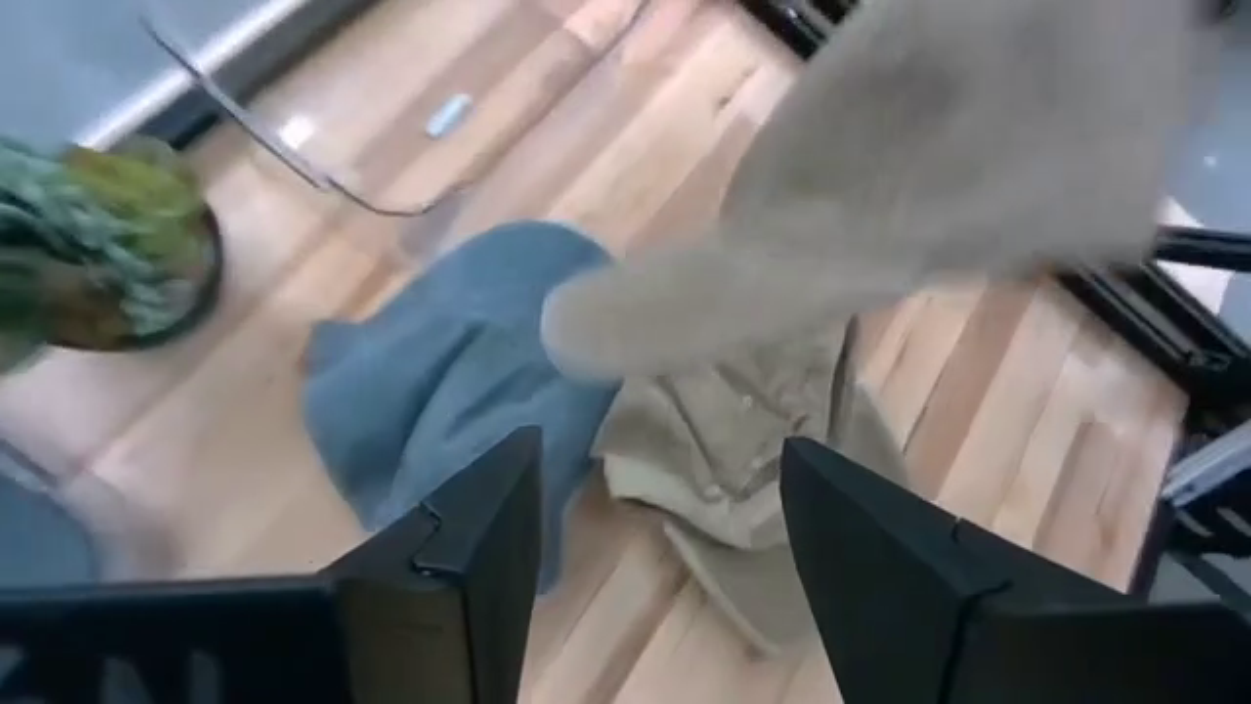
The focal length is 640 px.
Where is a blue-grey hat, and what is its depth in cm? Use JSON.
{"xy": [452, 394], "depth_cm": 33.7}
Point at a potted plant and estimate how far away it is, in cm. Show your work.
Position in the image: (88, 243)
Opposite edges: (111, 151), (111, 349)
Size in pixels = 349 - 151 = 198 px
Physical size ≈ 9.4 cm
Distance = focal length * physical size / size in pixels = 640 * 9.4 / 198 = 30.4 cm
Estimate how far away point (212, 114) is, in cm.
38.5
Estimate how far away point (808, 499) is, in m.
0.094
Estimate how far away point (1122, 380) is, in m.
0.564
